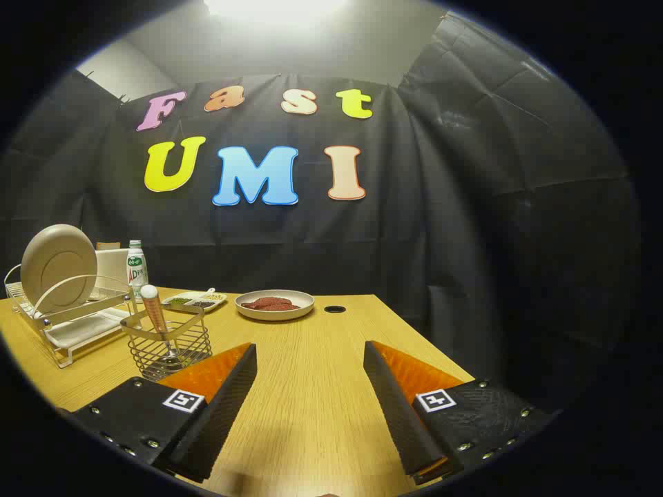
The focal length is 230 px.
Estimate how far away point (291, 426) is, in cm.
15.3
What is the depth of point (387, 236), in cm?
91.9
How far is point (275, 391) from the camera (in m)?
0.217
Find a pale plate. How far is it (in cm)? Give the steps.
Pixel: (301, 299)
Edges: (236, 305), (313, 305)
Apparent span = 313 − 236 = 77 px
Real span ≈ 19.6 cm
Distance = focal length × real span / apparent span = 230 × 19.6 / 77 = 58.5 cm
